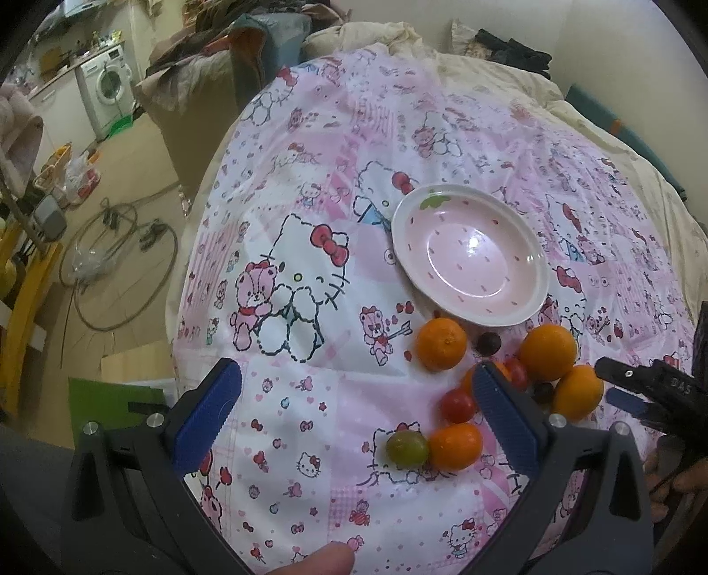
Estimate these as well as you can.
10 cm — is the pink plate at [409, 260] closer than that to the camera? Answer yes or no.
no

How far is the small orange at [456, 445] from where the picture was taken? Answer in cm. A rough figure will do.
16 cm

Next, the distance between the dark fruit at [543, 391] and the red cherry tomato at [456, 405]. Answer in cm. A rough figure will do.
11 cm

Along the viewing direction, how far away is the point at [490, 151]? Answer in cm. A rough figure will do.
43 cm

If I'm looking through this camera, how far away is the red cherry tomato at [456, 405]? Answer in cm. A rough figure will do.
19 cm

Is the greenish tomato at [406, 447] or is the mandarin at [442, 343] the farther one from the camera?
the mandarin

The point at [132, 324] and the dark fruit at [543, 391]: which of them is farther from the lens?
the point at [132, 324]

